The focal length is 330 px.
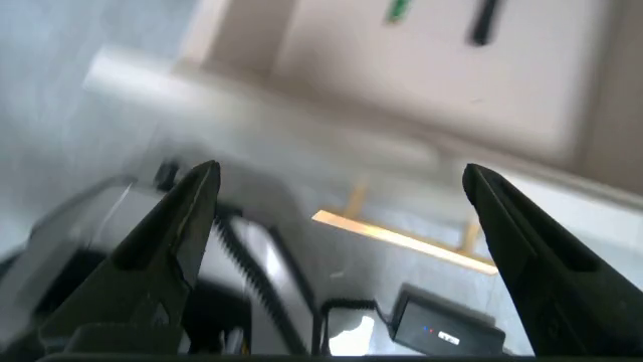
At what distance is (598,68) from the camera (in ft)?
1.106

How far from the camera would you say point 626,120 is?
0.288 metres

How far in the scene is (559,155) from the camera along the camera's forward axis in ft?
1.100

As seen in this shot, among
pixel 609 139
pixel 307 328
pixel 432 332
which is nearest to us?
pixel 609 139

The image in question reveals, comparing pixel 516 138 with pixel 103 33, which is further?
pixel 103 33

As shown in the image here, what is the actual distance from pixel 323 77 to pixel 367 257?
46.9cm

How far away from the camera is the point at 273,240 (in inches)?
19.20

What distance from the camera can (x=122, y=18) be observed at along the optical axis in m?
0.797

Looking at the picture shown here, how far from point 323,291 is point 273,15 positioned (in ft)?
1.893

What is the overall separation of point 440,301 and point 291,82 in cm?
58.5

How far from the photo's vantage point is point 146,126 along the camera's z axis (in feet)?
2.447

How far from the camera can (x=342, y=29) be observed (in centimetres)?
35.1

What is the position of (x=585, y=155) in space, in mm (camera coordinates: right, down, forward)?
(264, -25, 321)

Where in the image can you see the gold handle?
(402,236)

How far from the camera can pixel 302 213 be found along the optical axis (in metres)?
0.733

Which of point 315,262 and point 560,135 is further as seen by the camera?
point 315,262

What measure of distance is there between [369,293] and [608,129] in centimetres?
52.7

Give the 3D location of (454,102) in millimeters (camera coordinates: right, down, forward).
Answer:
(143, -83, 345)

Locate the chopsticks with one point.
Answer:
(399, 10)
